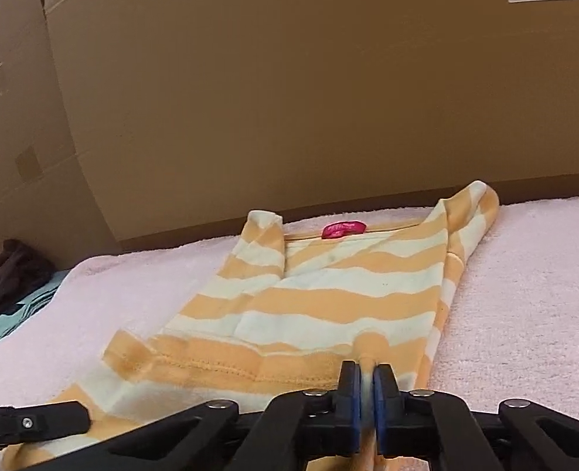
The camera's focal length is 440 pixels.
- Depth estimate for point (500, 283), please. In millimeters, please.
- About 250 millimeters from the camera.
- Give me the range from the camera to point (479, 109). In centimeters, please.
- It's about 36.7 centimeters away.
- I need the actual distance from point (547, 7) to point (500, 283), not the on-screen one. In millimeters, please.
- It's about 256 millimeters.
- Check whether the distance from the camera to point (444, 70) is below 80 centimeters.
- Yes
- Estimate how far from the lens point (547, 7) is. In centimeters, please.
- I'd estimate 29.8 centimeters.
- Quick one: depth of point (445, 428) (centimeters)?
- That's 7.6 centimeters.
